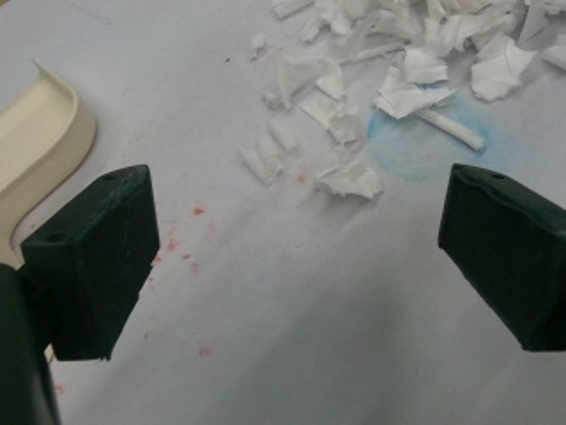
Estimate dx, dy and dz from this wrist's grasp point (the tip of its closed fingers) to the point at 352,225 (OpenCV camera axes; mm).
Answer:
(22, 9, 34)

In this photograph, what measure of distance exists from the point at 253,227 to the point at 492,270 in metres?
0.090

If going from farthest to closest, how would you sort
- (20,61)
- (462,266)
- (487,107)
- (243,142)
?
(20,61) > (243,142) > (487,107) > (462,266)

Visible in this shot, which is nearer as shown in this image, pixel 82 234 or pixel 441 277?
pixel 82 234

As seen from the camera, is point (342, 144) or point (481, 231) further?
point (342, 144)

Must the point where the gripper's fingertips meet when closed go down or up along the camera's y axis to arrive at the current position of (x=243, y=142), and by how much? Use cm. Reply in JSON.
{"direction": "up", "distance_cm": 2.8}

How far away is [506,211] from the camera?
77 mm

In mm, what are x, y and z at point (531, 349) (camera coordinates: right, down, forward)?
(48, 26, 73)

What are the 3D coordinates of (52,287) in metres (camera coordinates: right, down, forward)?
(-0.044, 0.014, 0.072)

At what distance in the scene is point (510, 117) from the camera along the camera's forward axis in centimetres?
14.8

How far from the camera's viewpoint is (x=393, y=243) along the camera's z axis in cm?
13.4

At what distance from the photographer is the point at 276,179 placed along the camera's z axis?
6.34 inches

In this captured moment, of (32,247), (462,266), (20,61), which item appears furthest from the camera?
(20,61)

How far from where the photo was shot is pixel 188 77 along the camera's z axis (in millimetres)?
214

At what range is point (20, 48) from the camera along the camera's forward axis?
11.31 inches

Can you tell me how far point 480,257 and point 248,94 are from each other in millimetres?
141

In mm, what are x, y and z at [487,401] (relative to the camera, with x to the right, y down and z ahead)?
(56, 52, 105)

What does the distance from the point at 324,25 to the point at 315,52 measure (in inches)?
0.80

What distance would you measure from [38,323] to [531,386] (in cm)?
12.0

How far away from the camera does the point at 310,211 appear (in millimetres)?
149

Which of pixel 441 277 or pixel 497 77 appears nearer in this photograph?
pixel 441 277

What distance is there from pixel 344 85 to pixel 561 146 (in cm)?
8.9

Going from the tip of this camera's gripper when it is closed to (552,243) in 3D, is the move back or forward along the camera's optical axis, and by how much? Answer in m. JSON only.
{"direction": "back", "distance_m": 0.041}

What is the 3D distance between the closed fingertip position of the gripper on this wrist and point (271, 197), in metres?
0.050

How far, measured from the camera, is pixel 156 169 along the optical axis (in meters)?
0.183

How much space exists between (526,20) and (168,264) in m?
0.186

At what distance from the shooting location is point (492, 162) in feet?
0.460
